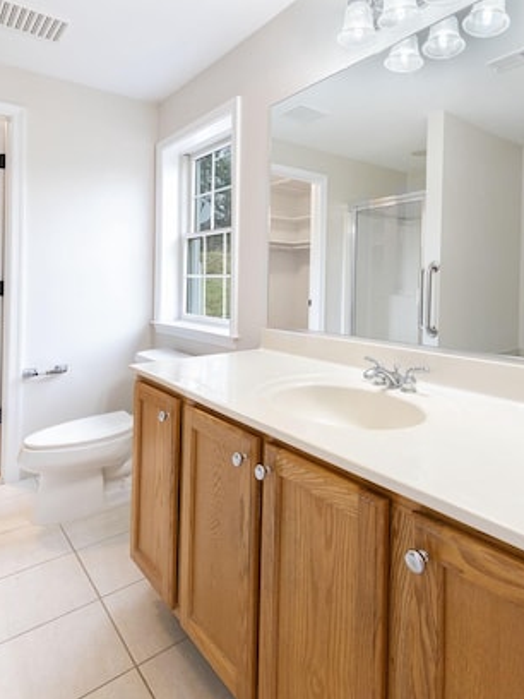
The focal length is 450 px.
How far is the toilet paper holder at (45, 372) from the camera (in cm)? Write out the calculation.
Opposite edges: (21, 374), (69, 368)
True size ≈ 27.5 cm
Size in the image = sqrt((69 - 21)^2 + (374 - 368)^2) = 48 px
Depth = focal length * true size / size in the image = 450 * 27.5 / 48 = 257.8 cm
